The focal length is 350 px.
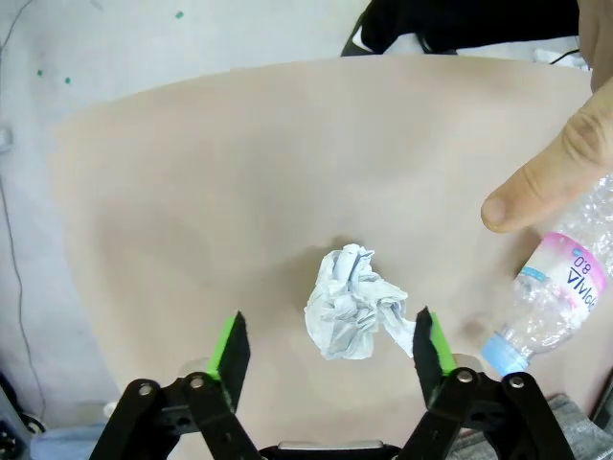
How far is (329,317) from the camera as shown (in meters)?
0.154

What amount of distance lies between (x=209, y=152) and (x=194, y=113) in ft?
0.067

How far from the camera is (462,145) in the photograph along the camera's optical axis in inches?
6.68

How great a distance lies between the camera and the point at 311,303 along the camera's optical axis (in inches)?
6.36

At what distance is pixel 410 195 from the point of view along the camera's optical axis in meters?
0.174

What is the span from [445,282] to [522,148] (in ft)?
0.304

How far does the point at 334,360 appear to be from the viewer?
7.65 inches

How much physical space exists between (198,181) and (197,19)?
100.1 cm

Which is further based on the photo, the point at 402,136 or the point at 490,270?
the point at 490,270

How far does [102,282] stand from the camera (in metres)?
0.166

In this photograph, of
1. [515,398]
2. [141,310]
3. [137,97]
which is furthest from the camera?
[141,310]

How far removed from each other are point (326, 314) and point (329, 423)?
0.340ft

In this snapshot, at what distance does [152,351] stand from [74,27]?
3.983 feet

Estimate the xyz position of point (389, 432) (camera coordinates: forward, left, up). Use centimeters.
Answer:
(21.7, -5.7, -14.2)

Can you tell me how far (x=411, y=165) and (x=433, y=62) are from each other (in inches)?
2.21

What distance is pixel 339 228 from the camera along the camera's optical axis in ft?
0.570

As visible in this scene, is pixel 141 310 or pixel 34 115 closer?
pixel 141 310

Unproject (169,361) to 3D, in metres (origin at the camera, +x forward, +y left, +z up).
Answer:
(0.183, 0.083, -0.074)

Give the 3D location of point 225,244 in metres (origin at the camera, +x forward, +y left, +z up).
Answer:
(0.169, 0.042, -0.005)

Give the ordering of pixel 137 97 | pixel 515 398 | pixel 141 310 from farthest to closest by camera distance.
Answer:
pixel 141 310 > pixel 137 97 > pixel 515 398

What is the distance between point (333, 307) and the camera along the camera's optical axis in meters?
0.154

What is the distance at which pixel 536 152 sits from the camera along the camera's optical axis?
176 millimetres
